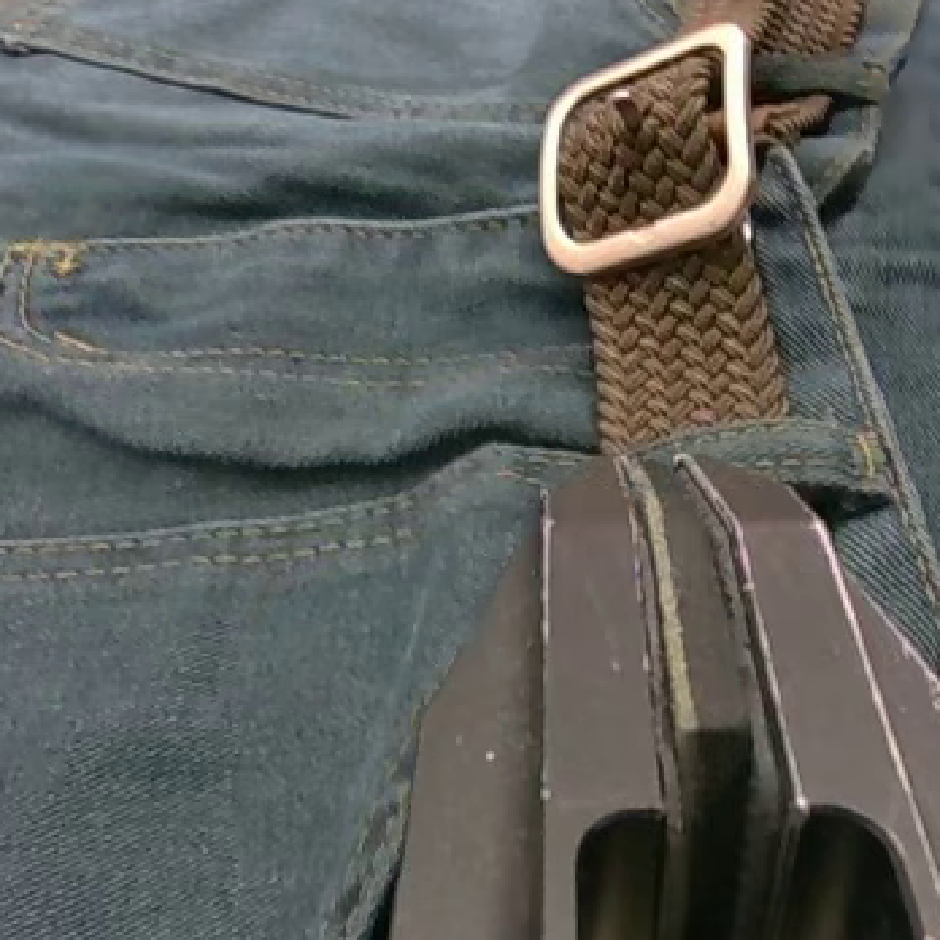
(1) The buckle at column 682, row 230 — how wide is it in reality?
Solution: Approximately 0.044 metres.
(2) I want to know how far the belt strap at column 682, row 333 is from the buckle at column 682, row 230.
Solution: Approximately 0.020 metres.
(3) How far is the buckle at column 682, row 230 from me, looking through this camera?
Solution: Approximately 0.201 metres.
